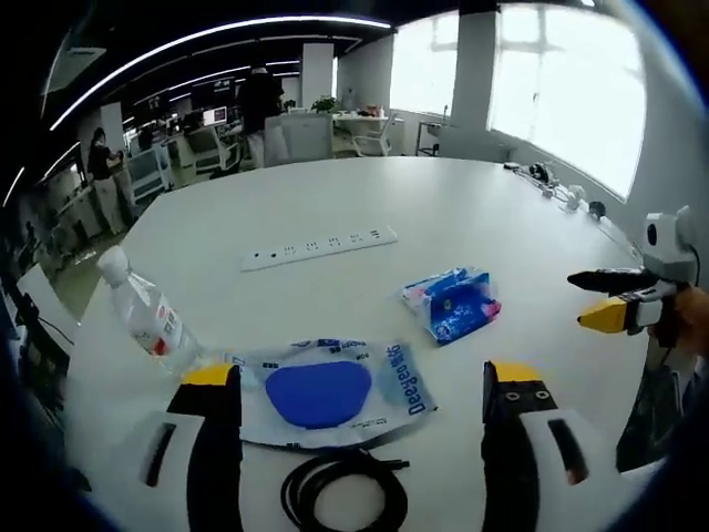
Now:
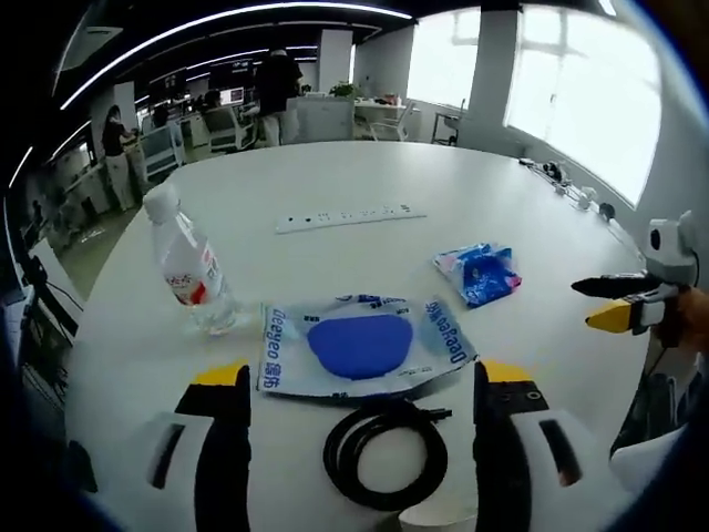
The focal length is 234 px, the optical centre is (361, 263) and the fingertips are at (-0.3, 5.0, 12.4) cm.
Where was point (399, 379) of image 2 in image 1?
[352, 431]
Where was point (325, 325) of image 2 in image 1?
[282, 372]
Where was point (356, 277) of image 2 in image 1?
[319, 316]
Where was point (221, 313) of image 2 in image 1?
[185, 359]
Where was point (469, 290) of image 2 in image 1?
[439, 326]
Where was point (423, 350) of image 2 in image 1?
[381, 400]
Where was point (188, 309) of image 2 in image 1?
[156, 358]
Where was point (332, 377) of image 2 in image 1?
[288, 426]
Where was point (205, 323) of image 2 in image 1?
[175, 368]
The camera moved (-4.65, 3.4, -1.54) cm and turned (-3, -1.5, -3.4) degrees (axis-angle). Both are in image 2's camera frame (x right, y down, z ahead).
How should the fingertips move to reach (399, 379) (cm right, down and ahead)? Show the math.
Match in image 1: (352, 431)
Lens distortion: too large to triangulate
Estimated depth ≈ 19.3 cm
Right of the camera ≈ 3.5 cm
Down from the camera ≈ 10.6 cm
From the fingertips = (right, down, depth) − fingertips = (3.5, 10.6, 19.3) − (-0.3, 5.0, 12.4) = (3.8, 5.6, 6.9) cm
Between the fingers? no
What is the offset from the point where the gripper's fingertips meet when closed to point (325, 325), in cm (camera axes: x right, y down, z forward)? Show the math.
Match in image 1: (282, 372)
Lens distortion: too large to triangulate
Estimated depth ≈ 24.6 cm
Right of the camera ≈ -3.9 cm
Down from the camera ≈ 6.7 cm
From the fingertips = (right, down, depth) − fingertips = (-3.9, 6.7, 24.6) − (-0.3, 5.0, 12.4) = (-3.6, 1.7, 12.2) cm
Between the fingers? no
